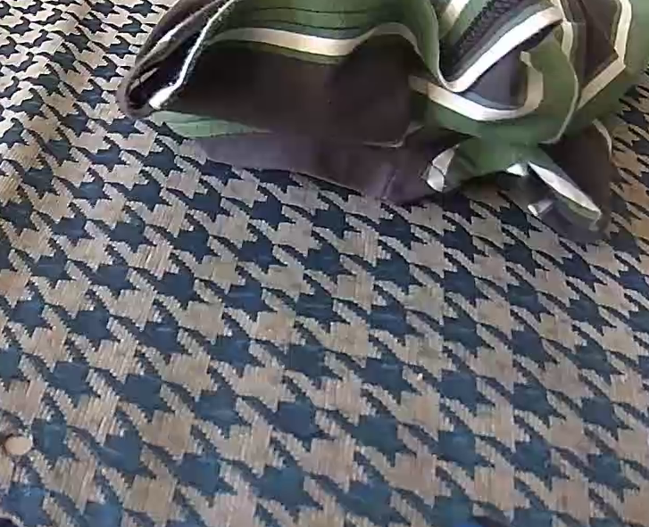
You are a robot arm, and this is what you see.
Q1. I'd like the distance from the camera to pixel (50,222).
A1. Close to 25.1 centimetres.

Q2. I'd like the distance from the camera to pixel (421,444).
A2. Close to 19.4 centimetres.

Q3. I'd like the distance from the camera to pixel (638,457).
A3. Close to 19.4 centimetres.

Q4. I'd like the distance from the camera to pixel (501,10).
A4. Close to 20.2 centimetres.

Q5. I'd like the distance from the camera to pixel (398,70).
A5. Close to 22.5 centimetres.

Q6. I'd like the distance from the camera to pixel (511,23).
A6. Close to 20.1 centimetres.

